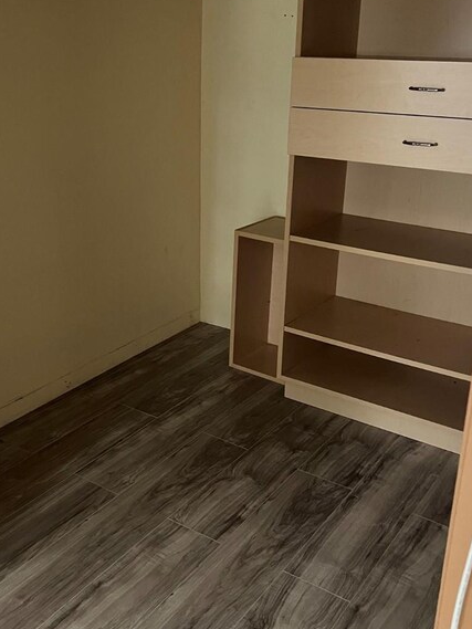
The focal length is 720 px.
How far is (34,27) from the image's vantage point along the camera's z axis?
7.59 ft

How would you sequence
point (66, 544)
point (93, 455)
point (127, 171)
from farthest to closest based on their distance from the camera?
point (127, 171) > point (93, 455) > point (66, 544)

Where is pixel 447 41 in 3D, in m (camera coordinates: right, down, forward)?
(0.72, -0.93, 2.45)

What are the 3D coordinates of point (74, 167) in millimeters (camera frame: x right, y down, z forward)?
(-591, -539, 2596)

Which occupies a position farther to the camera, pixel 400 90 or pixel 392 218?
pixel 392 218

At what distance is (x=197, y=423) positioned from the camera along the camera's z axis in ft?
8.63

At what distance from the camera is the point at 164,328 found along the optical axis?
10.8 ft

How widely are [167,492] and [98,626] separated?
0.54 meters

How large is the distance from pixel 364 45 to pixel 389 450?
4.77 ft

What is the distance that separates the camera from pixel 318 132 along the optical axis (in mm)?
2324

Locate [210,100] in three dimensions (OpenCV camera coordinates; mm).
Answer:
(-111, -935, 3105)

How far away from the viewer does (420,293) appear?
9.03ft

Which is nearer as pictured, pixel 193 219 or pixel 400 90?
pixel 400 90

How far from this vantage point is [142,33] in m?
2.75

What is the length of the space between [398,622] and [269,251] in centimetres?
164

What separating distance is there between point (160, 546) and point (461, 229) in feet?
4.93

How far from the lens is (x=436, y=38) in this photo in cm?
246

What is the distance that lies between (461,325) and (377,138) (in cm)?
84

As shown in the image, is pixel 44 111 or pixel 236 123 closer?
pixel 44 111

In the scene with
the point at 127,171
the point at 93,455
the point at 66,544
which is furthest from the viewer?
the point at 127,171

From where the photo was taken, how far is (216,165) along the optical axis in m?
3.18

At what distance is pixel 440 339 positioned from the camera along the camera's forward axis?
8.43 ft

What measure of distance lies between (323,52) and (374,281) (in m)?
0.90
